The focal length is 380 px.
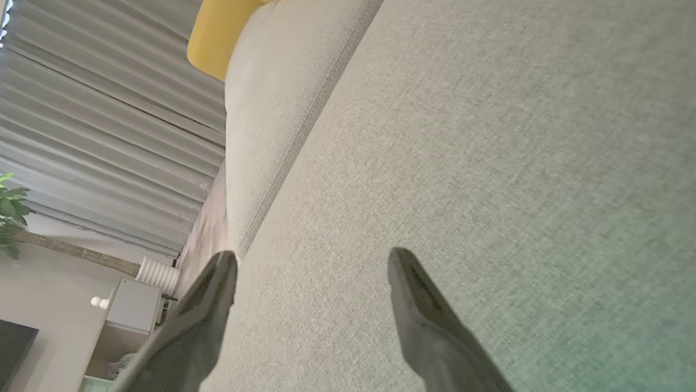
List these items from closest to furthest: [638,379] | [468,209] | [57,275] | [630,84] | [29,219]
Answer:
1. [638,379]
2. [630,84]
3. [468,209]
4. [57,275]
5. [29,219]

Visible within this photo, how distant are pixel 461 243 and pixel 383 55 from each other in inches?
7.83

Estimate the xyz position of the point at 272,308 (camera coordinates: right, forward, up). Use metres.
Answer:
(-0.060, 0.293, -0.090)

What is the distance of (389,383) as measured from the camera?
0.553 ft

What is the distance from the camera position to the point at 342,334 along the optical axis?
206 mm

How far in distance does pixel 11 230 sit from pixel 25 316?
855 millimetres

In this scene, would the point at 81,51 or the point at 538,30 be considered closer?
the point at 538,30

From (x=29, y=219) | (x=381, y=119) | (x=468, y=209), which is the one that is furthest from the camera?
(x=29, y=219)

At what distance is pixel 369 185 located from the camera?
0.801ft

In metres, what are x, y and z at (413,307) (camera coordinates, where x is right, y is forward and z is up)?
(0.014, 0.085, -0.025)

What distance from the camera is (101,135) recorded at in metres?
3.444

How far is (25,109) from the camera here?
10.447ft

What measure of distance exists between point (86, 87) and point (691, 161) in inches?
161.84

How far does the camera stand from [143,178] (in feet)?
12.114

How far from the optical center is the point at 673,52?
0.134 meters

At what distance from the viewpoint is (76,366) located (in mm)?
2393

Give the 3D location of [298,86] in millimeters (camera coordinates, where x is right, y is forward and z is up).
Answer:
(-85, 652, 183)

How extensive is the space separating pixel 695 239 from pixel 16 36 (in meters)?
4.288

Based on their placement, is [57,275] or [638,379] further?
[57,275]

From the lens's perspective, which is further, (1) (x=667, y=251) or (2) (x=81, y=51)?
(2) (x=81, y=51)

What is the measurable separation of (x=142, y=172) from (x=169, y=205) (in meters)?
0.426

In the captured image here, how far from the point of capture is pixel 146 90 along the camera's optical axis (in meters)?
3.425

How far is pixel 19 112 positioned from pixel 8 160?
49.3 cm
